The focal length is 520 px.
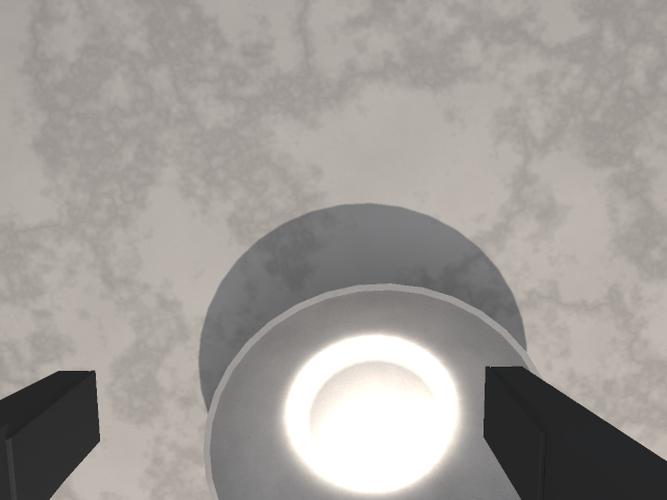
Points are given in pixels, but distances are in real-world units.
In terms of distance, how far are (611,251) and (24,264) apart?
299 millimetres

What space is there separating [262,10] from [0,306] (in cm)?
19.9

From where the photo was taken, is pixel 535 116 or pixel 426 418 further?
pixel 426 418

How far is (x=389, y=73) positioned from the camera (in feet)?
0.82

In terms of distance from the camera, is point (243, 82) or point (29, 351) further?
point (29, 351)

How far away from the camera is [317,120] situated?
25.4 centimetres

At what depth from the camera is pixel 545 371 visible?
0.28m

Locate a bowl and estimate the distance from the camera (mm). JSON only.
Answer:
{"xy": [362, 401], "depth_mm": 273}

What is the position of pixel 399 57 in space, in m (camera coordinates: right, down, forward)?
(0.032, -0.092, 0.250)

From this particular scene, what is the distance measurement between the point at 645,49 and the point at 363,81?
0.447 ft

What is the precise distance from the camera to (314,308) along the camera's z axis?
0.24 metres

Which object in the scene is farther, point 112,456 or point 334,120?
point 112,456

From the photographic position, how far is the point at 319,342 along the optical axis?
0.26 meters

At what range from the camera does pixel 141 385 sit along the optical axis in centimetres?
27.5

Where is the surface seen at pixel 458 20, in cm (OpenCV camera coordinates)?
(5.9, -10.9, 24.7)

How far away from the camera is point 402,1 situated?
246mm

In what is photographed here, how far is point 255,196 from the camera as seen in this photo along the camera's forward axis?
26.0 centimetres

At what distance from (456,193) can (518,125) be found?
4.4 centimetres
